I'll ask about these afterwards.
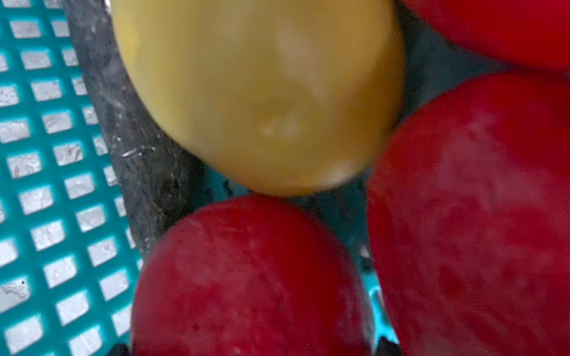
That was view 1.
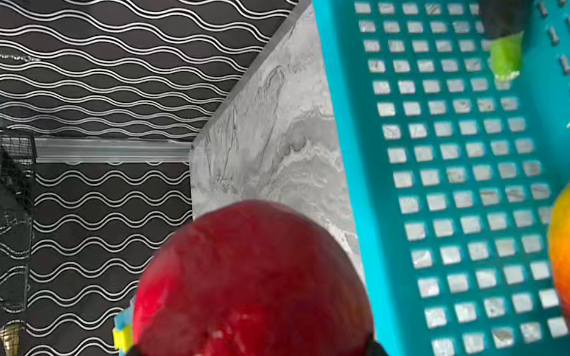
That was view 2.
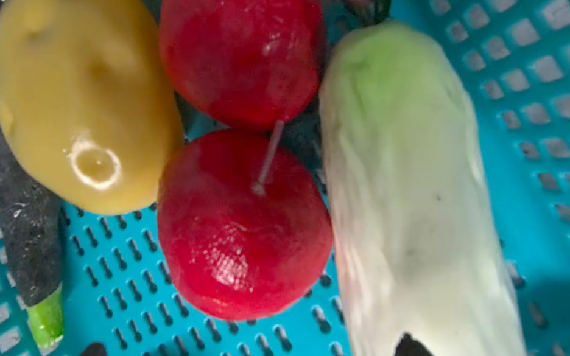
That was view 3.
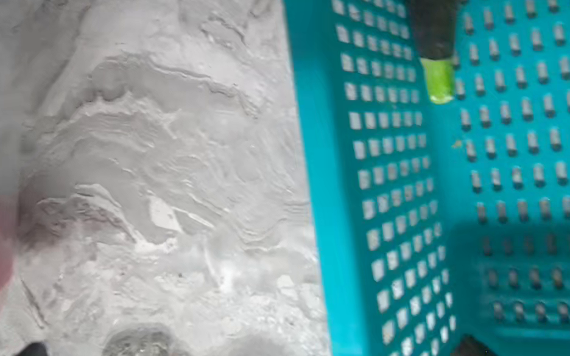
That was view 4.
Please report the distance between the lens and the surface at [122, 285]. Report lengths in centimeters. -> Around 33.6 centimetres
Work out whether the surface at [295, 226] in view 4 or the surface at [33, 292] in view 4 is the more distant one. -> The surface at [33, 292] in view 4
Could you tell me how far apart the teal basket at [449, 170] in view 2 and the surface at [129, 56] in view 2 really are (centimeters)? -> Around 48.2 centimetres
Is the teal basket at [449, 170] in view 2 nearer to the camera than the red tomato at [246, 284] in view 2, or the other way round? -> The red tomato
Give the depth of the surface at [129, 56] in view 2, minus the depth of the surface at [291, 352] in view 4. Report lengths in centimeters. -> 26.5 centimetres
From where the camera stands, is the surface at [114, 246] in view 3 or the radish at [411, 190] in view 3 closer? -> The radish at [411, 190] in view 3
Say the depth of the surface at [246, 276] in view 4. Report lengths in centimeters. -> Around 28.6 centimetres
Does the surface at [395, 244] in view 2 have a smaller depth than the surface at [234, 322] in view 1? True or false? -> False
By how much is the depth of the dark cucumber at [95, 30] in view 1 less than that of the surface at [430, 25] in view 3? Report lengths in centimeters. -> 3.4 centimetres
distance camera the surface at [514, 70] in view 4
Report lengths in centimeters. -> Around 20.7 centimetres
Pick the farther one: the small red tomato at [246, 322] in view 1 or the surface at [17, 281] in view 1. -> The surface at [17, 281] in view 1
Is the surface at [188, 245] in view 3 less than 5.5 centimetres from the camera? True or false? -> False
